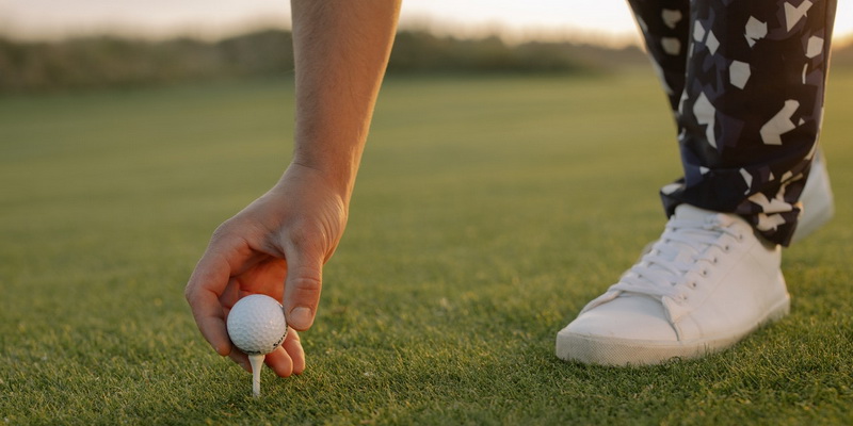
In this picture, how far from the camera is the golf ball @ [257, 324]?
Roughly 30.5 in from the viewpoint.
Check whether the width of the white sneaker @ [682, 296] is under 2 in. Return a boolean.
False
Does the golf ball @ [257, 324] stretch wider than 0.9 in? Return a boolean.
True
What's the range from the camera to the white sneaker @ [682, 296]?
Looks like 34.6 in.
